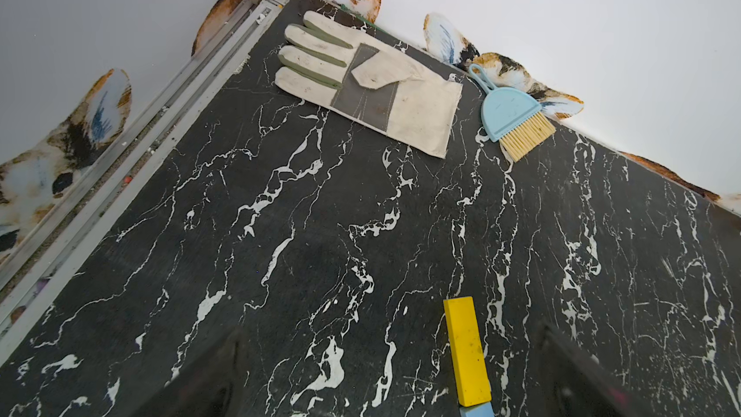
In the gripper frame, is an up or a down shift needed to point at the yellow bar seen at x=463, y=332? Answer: down
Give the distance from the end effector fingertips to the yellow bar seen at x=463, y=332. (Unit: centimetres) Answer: 24.2 centimetres
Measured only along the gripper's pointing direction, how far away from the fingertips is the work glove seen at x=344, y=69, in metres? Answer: 0.357 metres
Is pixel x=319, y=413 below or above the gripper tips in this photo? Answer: below
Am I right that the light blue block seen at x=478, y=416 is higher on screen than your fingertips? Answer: no
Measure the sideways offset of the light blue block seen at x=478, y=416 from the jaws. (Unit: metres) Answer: 0.079 metres right
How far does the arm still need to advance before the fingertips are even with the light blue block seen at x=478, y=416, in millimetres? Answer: 89 millimetres
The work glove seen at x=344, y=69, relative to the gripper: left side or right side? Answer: left
